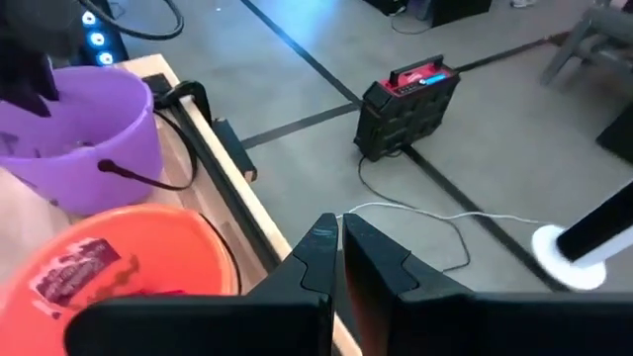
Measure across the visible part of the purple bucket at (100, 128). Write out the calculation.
Physical size: about 19.2 cm
Edges: (81, 67), (81, 214)
Size in pixels = 214 - 67 = 147 px
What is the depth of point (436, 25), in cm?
287.3
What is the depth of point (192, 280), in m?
0.33
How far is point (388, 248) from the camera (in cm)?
7.8
